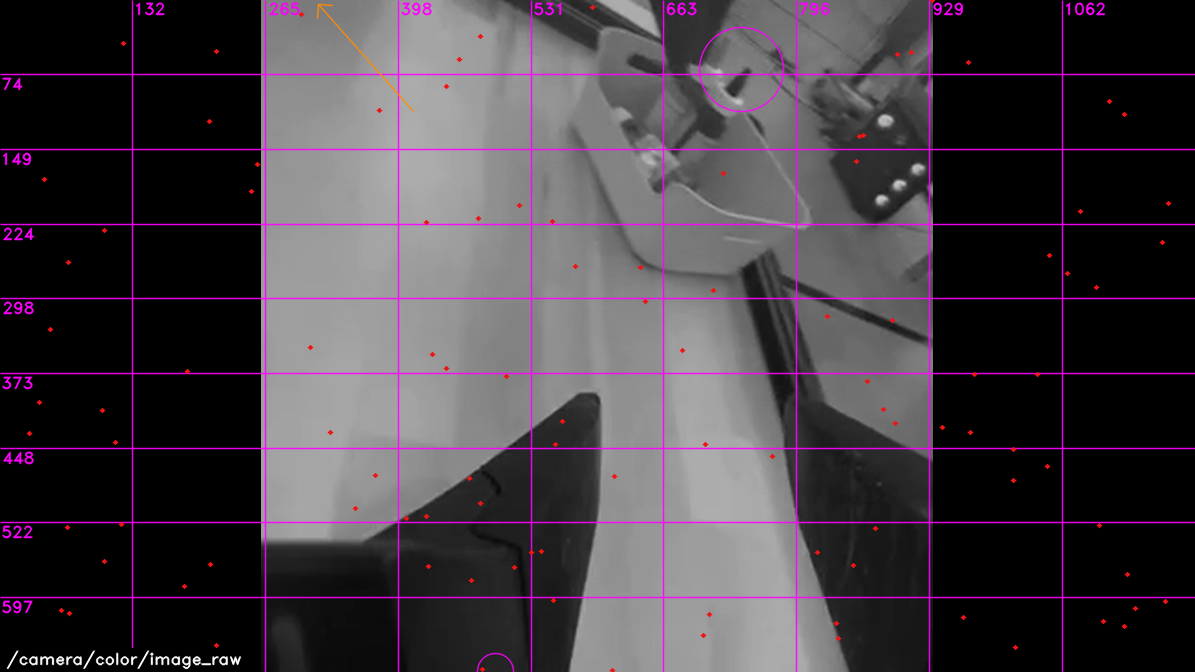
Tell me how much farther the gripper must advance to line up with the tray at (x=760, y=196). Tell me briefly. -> 41.4 cm or so.
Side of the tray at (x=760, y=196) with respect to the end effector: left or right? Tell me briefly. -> Pretty sure it's right.
